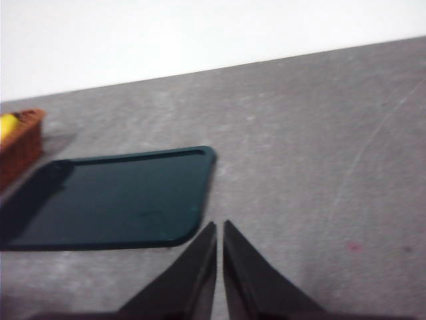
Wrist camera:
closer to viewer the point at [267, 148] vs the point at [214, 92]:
The point at [267, 148].
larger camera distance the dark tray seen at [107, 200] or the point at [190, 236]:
The dark tray seen at [107, 200].
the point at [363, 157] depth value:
32.7 cm.
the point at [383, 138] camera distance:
34.7 cm.
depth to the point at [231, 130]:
43.8 cm.
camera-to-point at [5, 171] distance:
42.5 cm.
